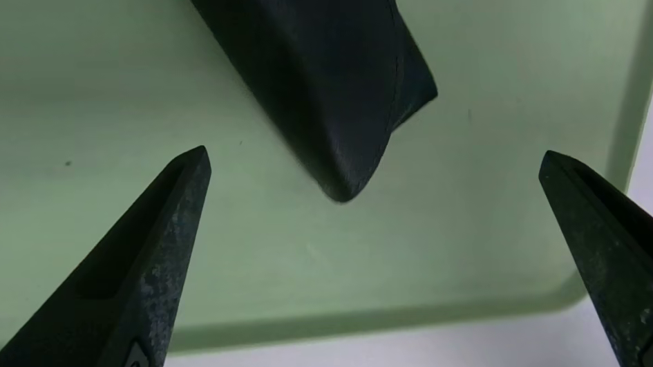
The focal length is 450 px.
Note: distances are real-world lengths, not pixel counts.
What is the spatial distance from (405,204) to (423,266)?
0.130 feet

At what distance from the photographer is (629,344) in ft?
0.265

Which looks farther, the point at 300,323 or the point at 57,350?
the point at 300,323

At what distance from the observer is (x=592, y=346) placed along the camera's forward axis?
306 millimetres

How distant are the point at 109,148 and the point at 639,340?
7.31 inches

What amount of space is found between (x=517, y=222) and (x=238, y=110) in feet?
0.560

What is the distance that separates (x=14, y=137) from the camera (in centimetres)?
17.5

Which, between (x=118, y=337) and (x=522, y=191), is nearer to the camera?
(x=118, y=337)

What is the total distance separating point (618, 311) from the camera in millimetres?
84

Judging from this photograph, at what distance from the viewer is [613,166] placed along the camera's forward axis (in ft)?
0.868

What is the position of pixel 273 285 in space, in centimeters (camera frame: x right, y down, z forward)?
(-2.6, 5.1, 22.3)

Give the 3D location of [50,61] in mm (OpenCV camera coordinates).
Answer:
(-105, -46, 171)

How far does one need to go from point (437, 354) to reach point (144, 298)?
22.6 cm

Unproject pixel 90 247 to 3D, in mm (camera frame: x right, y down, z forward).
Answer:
(-101, 27, 194)

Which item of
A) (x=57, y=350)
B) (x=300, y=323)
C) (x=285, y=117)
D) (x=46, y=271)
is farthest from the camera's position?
(x=300, y=323)

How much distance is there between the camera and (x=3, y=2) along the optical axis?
0.531 ft

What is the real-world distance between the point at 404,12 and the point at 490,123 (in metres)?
0.075

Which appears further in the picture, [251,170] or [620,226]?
[251,170]

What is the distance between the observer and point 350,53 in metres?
0.166

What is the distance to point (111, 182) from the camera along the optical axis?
0.621ft

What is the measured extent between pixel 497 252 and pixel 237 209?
0.152m

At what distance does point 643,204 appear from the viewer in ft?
0.928

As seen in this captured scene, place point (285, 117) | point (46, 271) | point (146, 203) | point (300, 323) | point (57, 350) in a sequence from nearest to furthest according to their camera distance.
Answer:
point (57, 350), point (146, 203), point (285, 117), point (46, 271), point (300, 323)
